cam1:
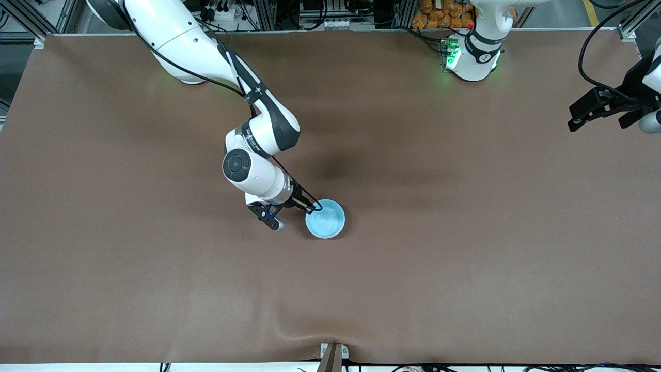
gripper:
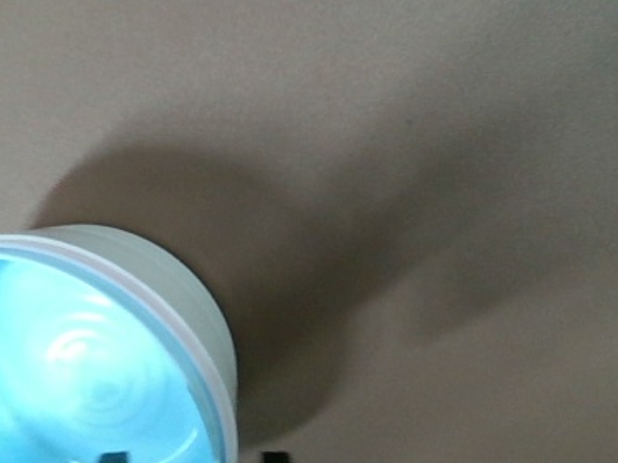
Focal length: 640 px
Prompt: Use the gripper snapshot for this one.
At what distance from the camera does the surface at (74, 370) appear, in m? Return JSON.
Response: {"answer_m": 0.204}

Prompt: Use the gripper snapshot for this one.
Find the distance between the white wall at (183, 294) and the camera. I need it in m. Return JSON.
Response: {"answer_m": 0.180}

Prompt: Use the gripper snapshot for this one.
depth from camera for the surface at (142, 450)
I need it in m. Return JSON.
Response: {"answer_m": 0.210}

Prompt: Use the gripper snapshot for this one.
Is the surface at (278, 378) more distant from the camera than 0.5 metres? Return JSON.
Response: {"answer": false}

